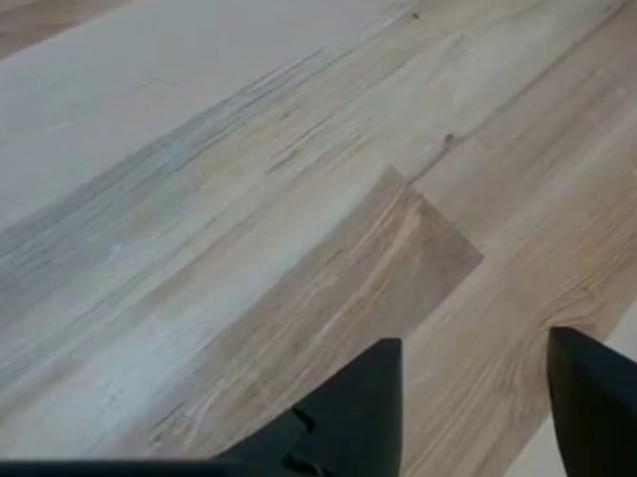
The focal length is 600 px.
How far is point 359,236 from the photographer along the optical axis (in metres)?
0.174

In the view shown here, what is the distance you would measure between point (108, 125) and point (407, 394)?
0.110m

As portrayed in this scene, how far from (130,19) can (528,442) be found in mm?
169

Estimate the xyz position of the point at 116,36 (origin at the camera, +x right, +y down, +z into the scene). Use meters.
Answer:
(-0.058, -0.059, 0.191)

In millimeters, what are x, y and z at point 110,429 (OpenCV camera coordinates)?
(-46, 44, 145)

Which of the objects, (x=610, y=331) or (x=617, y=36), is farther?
(x=617, y=36)

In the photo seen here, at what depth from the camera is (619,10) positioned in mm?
234

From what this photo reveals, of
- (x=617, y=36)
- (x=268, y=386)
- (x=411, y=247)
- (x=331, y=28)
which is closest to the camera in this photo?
(x=268, y=386)

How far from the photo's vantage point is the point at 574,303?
0.174m

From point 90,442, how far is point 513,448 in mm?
103

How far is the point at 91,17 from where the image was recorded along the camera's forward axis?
0.631 feet

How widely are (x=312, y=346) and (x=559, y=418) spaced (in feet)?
0.257

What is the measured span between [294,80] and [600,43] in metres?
0.125

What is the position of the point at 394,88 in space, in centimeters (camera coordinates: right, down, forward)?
(2.6, -5.0, 19.9)

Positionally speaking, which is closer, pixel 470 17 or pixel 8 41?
pixel 8 41

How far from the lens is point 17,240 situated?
16.1 centimetres

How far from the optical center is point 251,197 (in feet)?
0.573

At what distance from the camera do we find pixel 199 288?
16.2 centimetres

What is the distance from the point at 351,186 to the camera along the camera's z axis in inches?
7.12

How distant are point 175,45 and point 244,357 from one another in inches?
3.87

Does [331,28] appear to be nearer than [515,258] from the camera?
No

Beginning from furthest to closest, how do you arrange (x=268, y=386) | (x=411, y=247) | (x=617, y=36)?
(x=617, y=36)
(x=411, y=247)
(x=268, y=386)

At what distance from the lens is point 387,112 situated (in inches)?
7.64
